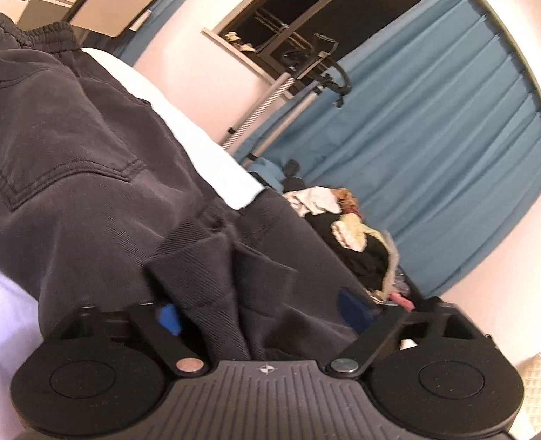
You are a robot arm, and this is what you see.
### Estimate the camera's range to pixel (174,20). (in inches) Just the number.
47.0

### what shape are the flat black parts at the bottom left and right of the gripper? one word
Round

### Under 28 in from the camera, the white bed located at (200,138)? Yes or no?
Yes

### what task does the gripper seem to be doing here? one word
Folding

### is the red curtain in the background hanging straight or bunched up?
The curtain in the background is blue, not red, and it hangs in loose folds.

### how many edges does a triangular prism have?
Nine edges

